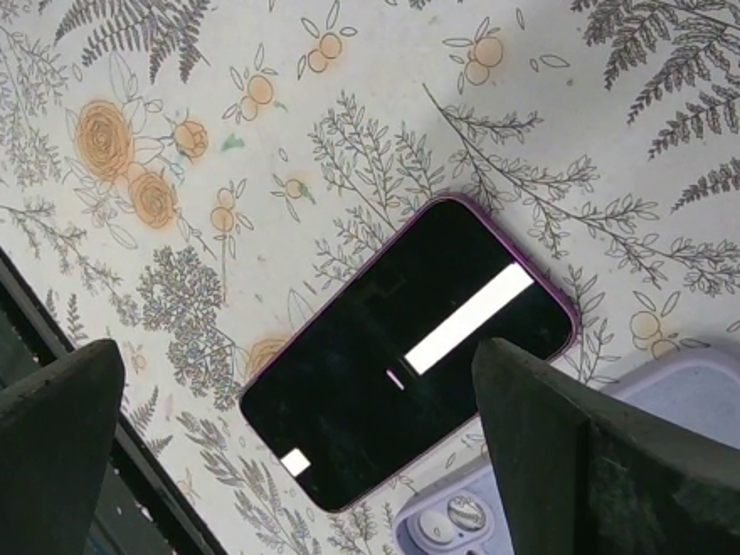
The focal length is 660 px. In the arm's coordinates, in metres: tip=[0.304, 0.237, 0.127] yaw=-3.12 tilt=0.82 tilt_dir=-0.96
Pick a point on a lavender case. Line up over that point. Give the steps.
Lavender case: pixel (453, 535)
Where the gripper would land: (450, 270)
Error right in the image: about 0.003 m
Error up in the image: about -0.115 m
Image right, in the arm's axes = (cos(yaw), sin(yaw)) = (cos(-3.12), sin(-3.12)) = (-1.000, -0.022)
Image up, in the arm's axes = (-sin(yaw), cos(yaw)) = (0.022, -1.000)
Move = error right * image right + error up * image up = 0.003 * (-1.000, -0.022) + (-0.115) * (0.022, -1.000) = (-0.006, 0.115) m
Target = tip + move = (0.304, 0.237) + (-0.006, 0.115) = (0.298, 0.352) m
Length of the move = sqrt((-0.006)^2 + 0.115^2) = 0.115 m
Lined up to begin with (within 0.02 m)? 0.115 >= 0.02, so no
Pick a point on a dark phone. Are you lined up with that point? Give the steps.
Dark phone: pixel (370, 384)
Where the gripper would land: (450, 270)
Error right in the image: about -0.032 m
Error up in the image: about -0.051 m
Image right, in the arm's axes = (cos(yaw), sin(yaw)) = (cos(-3.12), sin(-3.12)) = (-1.000, -0.022)
Image up, in the arm's axes = (-sin(yaw), cos(yaw)) = (0.022, -1.000)
Move = error right * image right + error up * image up = -0.032 * (-1.000, -0.022) + (-0.051) * (0.022, -1.000) = (0.031, 0.052) m
Target = tip + move = (0.304, 0.237) + (0.031, 0.052) = (0.335, 0.289) m
Length of the move = sqrt(0.031^2 + 0.052^2) = 0.061 m
Lined up (within 0.02 m)? 0.061 >= 0.02, so no
